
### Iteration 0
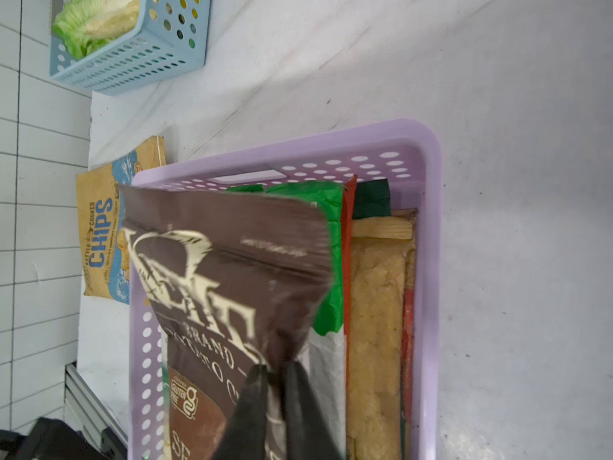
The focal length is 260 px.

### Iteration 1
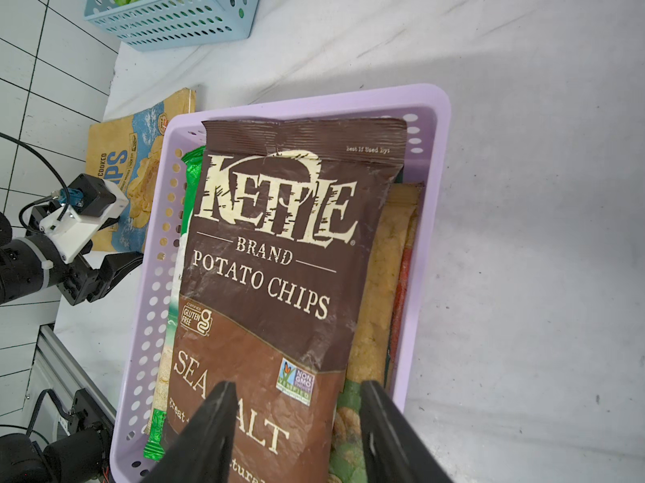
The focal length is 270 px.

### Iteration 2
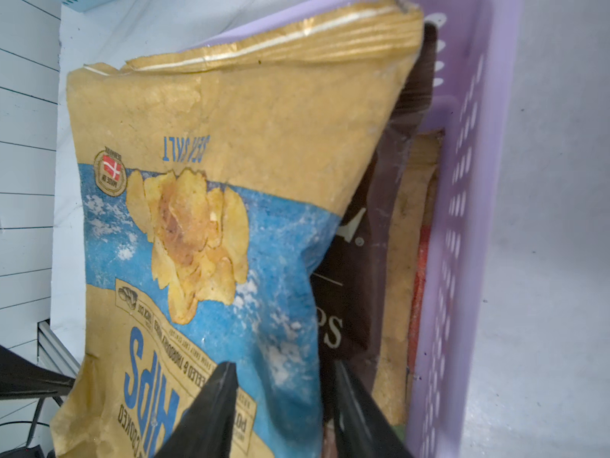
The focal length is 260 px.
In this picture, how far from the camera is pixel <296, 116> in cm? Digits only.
9.0

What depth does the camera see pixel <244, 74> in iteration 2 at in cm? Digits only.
10.1

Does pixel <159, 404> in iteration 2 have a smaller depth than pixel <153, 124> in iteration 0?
yep

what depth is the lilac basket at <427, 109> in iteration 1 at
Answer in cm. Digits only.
16.8

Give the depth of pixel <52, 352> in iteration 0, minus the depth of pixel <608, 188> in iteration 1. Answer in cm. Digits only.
29.3

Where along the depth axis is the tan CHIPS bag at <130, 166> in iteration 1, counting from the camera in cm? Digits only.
39.6

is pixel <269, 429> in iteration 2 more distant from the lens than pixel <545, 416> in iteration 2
nope

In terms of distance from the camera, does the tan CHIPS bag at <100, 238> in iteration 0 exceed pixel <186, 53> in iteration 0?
yep

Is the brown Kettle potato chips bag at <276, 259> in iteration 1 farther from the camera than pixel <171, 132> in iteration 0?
nope

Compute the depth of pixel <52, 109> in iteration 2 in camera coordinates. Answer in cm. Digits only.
43.1

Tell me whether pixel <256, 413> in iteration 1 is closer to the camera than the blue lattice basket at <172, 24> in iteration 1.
yep

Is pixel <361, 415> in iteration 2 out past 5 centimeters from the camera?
yep

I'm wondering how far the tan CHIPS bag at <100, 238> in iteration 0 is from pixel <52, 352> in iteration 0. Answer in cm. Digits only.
32.3

